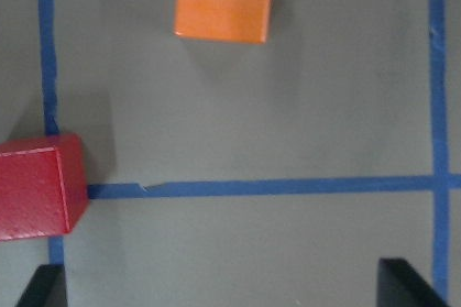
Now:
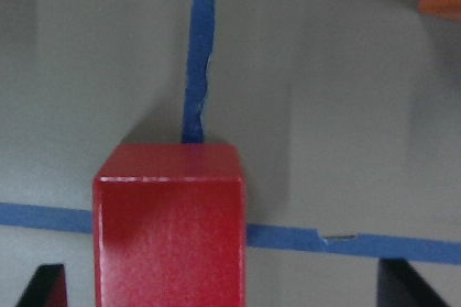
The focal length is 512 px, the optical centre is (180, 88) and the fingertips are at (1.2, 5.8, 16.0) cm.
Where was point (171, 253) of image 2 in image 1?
[21, 195]
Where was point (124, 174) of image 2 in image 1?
out of view
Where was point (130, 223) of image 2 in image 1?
out of view
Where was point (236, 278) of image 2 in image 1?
[61, 204]
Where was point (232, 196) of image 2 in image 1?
[53, 157]
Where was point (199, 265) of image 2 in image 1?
[39, 200]
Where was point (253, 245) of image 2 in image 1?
[98, 196]
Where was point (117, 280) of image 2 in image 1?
out of view
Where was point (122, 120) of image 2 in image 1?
[5, 126]
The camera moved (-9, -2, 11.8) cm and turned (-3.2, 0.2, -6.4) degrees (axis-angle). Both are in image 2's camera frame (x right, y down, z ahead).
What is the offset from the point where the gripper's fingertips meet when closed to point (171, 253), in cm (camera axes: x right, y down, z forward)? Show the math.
Match in image 1: (21, 195)
Lens distortion: small
Without the rotation = (21, 195) rotated by (3.2, -0.2, 6.4) degrees = (11, 147)
Disparity in x = 11 - 171 = -160 px
Pixels from centre = 11 - 180 = -169 px
Depth = (focal length · move right - pixels from centre · move ahead) / disparity = (512 · (-9) - (-169) · 11.8) / (-160) = (-4608 - (-1994.2)) / (-160) = -2613.8 / (-160) = 16.3 cm
Right of the camera = (x - centre x) · depth / focal length = (171 - 180) · 16.3 / 512 = -0.3 cm
Down from the camera = (y - centre y) · depth / focal length = (253 - 88) · 16.3 / 512 = 5.3 cm
Offset = (right, down, depth) - fingertips = (-0.3, 5.3, 16.3) - (1.2, 5.8, 16.0) = (-1.5, -0.5, 0.3) cm
Would the fingertips close on that exact spot? yes
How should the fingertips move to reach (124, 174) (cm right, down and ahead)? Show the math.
Match in image 1: out of view, so can't triangulate
Depth ≈ 17.0 cm
Right of the camera = (x - centre x) · depth / focal length = (124 - 180) · 17.0 / 512 = -1.9 cm
Down from the camera = (y - centre y) · depth / focal length = (174 - 88) · 17.0 / 512 = 2.9 cm
Offset = (right, down, depth) - fingertips = (-1.9, 2.9, 17.0) - (1.2, 5.8, 16.0) = (-3.1, -2.9, 1.0) cm
Would the fingertips close on that exact spot? no
